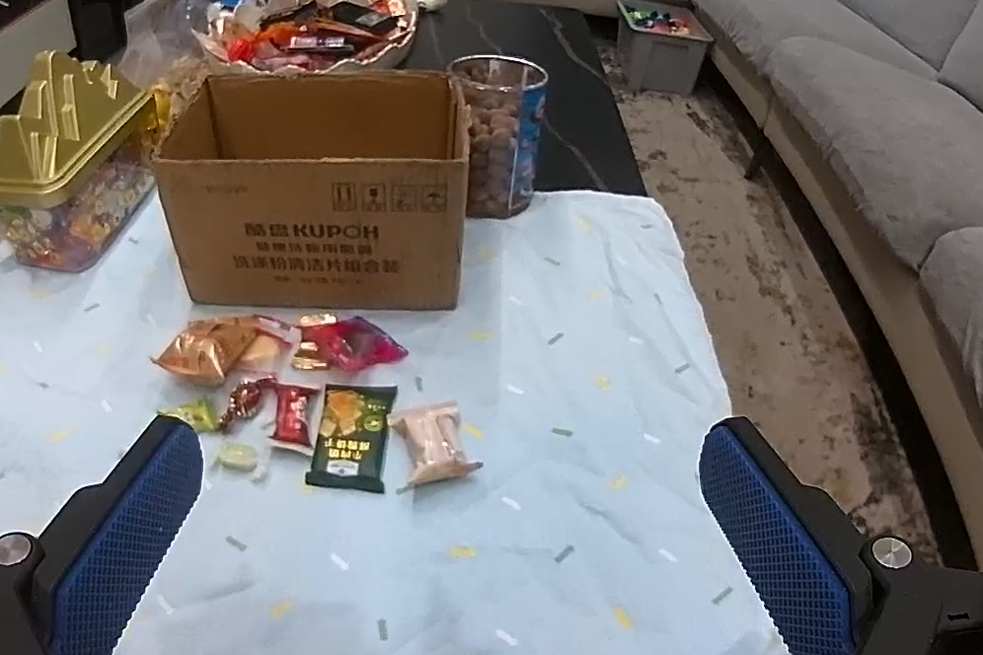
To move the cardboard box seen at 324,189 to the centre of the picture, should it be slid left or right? right
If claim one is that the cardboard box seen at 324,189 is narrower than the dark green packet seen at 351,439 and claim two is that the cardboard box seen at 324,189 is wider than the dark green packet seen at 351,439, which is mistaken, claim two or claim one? claim one
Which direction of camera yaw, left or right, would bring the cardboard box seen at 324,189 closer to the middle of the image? left
